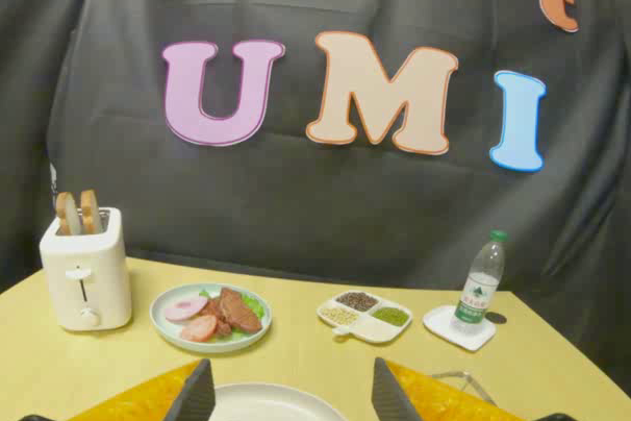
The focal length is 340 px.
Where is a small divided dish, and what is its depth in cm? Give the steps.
Location: (352, 317)
Edges: (318, 305), (408, 326)
Apparent size = √((408 - 318)² + (326 - 305)²) = 92 px
Real size ≈ 17.5 cm
Depth = focal length · real size / apparent size = 340 · 17.5 / 92 = 64.7 cm
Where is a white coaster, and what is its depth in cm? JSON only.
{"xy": [472, 340], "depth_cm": 54.5}
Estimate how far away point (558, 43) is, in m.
0.635
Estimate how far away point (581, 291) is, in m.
0.760
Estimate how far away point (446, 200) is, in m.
0.790
